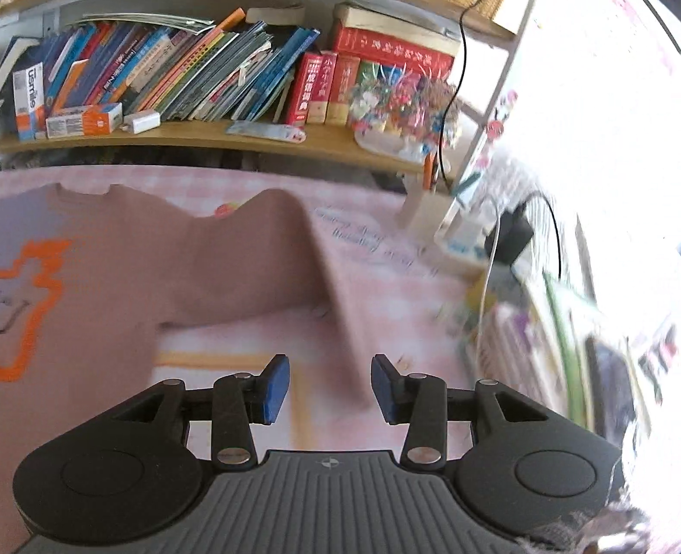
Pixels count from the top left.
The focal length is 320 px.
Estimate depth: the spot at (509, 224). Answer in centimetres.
36.4
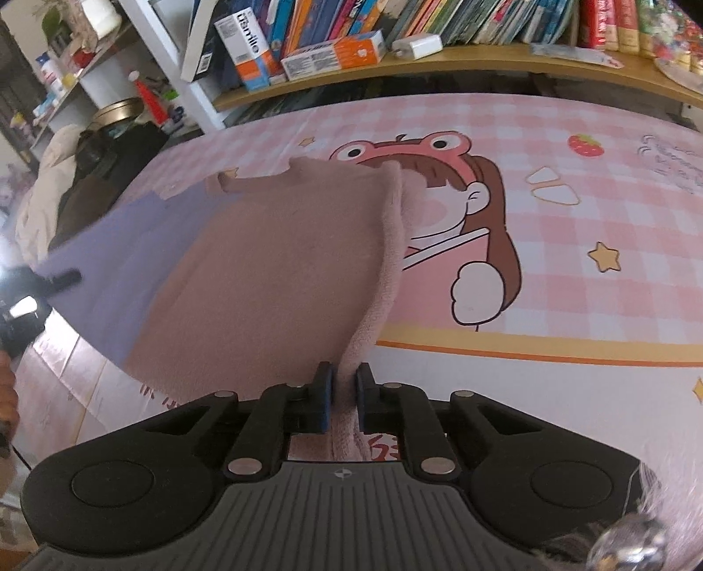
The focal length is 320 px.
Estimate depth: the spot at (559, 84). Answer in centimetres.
38.4
